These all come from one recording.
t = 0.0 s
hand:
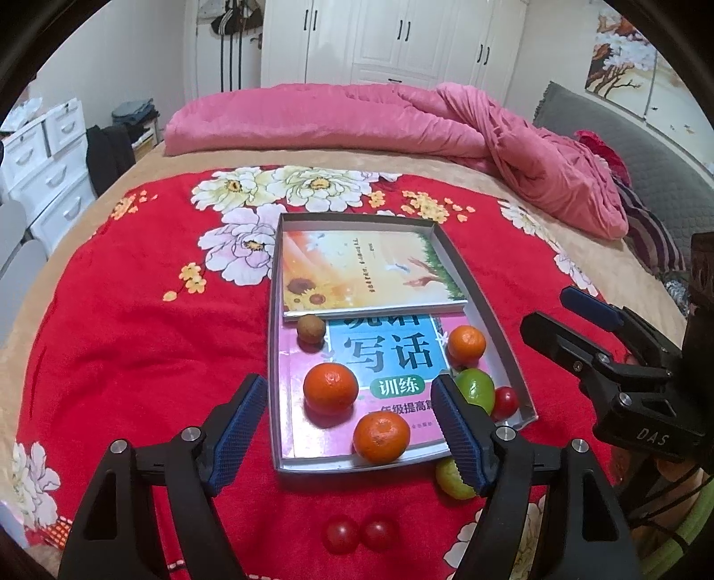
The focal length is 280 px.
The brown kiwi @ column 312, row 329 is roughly 2.5 cm across.
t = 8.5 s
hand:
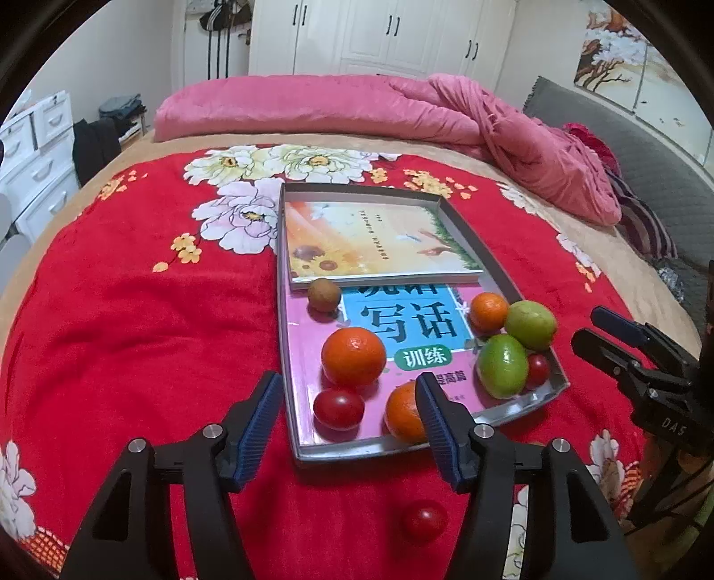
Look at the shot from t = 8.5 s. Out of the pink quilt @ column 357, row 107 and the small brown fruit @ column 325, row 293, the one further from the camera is the pink quilt.
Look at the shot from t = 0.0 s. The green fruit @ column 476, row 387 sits 20.2 cm from the camera.
